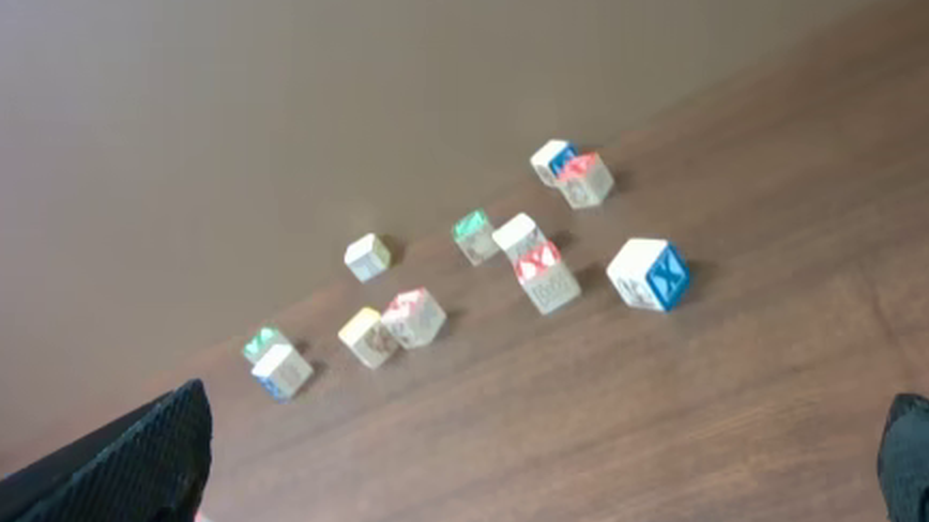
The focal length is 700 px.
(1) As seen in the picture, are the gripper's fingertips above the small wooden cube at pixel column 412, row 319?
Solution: no
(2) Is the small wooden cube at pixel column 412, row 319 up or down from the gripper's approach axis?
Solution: down
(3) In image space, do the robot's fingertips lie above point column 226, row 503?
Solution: yes
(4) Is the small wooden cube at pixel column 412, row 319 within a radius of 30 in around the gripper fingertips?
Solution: yes
